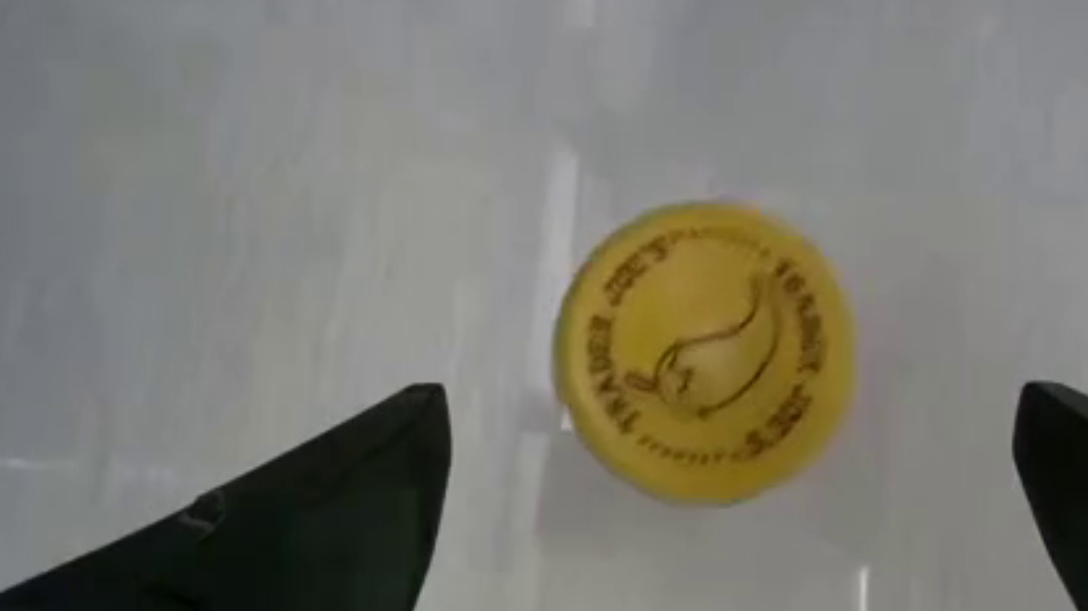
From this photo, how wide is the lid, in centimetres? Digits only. 5
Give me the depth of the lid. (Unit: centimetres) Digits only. 13
